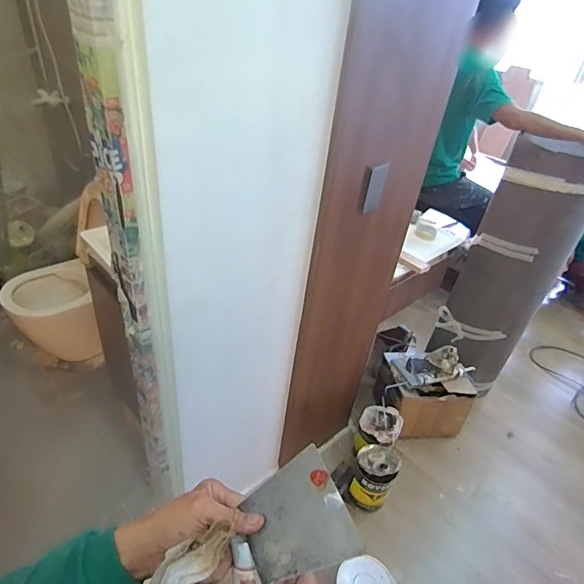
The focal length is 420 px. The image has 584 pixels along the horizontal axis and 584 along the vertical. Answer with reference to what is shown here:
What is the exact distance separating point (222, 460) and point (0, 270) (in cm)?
161.3

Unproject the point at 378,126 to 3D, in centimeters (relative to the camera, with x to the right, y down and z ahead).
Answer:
(19.6, -37.5, 97.7)

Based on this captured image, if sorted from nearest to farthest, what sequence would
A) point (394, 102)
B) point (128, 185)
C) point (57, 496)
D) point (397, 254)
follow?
1. point (128, 185)
2. point (394, 102)
3. point (397, 254)
4. point (57, 496)

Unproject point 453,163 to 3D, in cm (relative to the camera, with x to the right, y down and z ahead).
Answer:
(74.2, -59.2, 198.6)

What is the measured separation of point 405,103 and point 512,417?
1609 millimetres

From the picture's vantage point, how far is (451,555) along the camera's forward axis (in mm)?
1523

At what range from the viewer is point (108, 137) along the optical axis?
0.635 metres

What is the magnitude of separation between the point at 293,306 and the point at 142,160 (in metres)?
0.600

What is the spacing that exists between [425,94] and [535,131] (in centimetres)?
90.8

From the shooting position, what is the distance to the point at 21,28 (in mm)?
2230

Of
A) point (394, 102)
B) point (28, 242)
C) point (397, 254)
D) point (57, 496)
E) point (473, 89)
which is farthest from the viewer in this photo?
point (28, 242)

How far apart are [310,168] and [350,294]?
47.3 centimetres

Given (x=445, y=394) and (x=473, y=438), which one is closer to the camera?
(x=445, y=394)

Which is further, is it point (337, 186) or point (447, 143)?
point (447, 143)

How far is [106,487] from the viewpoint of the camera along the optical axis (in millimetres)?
1567

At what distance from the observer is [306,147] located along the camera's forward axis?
90.7 centimetres

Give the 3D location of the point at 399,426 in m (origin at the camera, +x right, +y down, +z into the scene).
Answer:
(0.417, 0.527, 1.654)

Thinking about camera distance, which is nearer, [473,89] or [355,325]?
[355,325]

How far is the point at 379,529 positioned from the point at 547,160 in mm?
1476

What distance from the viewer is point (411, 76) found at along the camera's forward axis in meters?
0.953

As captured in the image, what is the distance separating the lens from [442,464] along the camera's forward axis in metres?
1.761

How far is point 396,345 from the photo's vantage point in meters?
2.023

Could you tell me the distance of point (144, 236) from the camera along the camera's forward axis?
29.49 inches
